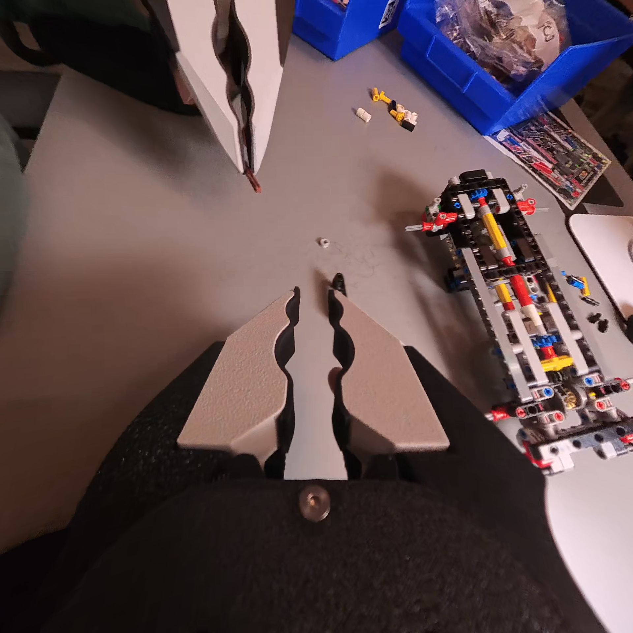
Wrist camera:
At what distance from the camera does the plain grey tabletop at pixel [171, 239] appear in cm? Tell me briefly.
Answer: Somewhere near 20.5 centimeters.
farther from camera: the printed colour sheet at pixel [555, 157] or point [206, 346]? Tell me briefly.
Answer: The printed colour sheet at pixel [555, 157] is more distant.
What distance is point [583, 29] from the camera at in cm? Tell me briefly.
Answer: Around 42.0 centimeters.
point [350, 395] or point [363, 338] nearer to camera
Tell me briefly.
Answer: I'd say point [350, 395].
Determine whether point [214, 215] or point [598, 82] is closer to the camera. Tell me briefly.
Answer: Point [214, 215] is nearer.
